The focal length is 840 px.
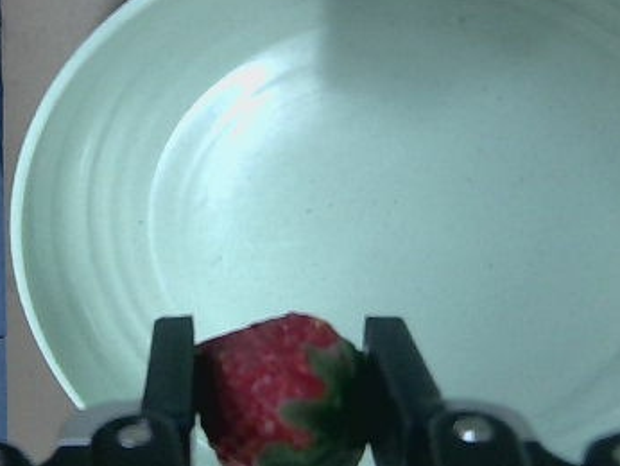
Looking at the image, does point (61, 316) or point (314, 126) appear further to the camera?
point (61, 316)

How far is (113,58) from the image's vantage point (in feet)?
0.598

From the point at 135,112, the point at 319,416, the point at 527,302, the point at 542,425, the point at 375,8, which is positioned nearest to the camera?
the point at 319,416

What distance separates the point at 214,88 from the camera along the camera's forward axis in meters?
0.196

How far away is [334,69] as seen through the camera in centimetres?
19.1

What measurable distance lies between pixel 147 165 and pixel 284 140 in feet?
0.118

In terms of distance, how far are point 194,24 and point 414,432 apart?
0.333ft

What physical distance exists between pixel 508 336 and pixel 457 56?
84 millimetres

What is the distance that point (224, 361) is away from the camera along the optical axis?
141 millimetres

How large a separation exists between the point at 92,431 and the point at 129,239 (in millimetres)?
117

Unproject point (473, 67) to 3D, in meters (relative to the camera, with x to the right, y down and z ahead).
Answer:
(0.036, -0.037, 0.187)

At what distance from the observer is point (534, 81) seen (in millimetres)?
188

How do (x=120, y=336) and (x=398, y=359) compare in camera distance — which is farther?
(x=120, y=336)

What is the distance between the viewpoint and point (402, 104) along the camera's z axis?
196 millimetres

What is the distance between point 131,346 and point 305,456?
12.2cm

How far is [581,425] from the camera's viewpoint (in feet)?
0.803

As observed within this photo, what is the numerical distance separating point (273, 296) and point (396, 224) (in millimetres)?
42

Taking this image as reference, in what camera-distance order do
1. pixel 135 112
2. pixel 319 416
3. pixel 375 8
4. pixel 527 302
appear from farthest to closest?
pixel 527 302
pixel 135 112
pixel 375 8
pixel 319 416

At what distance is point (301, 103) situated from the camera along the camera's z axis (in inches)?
7.80

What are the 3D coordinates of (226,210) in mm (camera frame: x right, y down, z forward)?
(-22, -6, 220)

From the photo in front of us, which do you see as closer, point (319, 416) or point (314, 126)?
point (319, 416)

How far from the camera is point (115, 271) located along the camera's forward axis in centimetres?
23.1

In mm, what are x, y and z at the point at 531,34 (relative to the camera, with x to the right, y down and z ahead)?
(46, -42, 179)
